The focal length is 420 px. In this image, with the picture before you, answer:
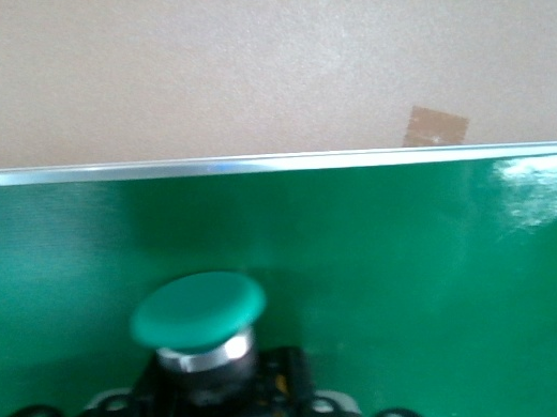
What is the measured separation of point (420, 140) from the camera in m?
0.20

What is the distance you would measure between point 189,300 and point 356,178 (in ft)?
0.23

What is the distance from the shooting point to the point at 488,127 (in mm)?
207

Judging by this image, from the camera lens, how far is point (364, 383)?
16.6 cm

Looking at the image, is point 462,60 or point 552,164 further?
point 462,60

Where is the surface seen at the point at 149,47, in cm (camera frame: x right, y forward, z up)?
(-5.8, 18.6, 7.3)

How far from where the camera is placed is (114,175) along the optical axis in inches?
5.36

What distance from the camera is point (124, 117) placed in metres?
0.19

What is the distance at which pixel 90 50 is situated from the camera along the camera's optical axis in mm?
184

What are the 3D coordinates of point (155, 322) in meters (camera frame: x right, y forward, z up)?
(-0.039, 0.129, -0.036)

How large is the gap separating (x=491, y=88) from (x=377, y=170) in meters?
0.10

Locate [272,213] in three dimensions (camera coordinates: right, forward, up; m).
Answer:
(-0.002, 0.144, -0.002)

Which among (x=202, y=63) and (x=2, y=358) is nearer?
(x=2, y=358)

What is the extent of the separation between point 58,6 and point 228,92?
0.270 feet

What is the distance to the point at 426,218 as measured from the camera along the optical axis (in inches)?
5.84

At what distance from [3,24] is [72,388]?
0.523 feet

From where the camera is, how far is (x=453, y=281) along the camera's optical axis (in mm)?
158

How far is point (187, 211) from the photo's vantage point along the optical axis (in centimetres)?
14.2

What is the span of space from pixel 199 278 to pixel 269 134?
0.08 metres

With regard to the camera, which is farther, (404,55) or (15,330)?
(404,55)

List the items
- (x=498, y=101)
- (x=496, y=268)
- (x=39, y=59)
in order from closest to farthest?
(x=496, y=268) < (x=39, y=59) < (x=498, y=101)

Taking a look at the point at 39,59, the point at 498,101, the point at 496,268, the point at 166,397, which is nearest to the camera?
the point at 166,397

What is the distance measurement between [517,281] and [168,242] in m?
0.13
